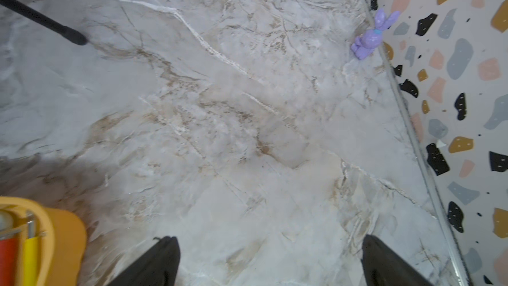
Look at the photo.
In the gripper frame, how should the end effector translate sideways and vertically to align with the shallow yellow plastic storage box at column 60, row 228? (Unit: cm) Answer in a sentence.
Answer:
In the gripper's own frame, pointing the fingers straight at the shallow yellow plastic storage box at column 60, row 228 calls for a shift of 20.4 cm left and 6.9 cm down.
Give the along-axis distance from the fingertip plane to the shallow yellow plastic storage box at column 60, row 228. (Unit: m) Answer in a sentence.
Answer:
To be level with the shallow yellow plastic storage box at column 60, row 228, the gripper must still advance 0.064 m.
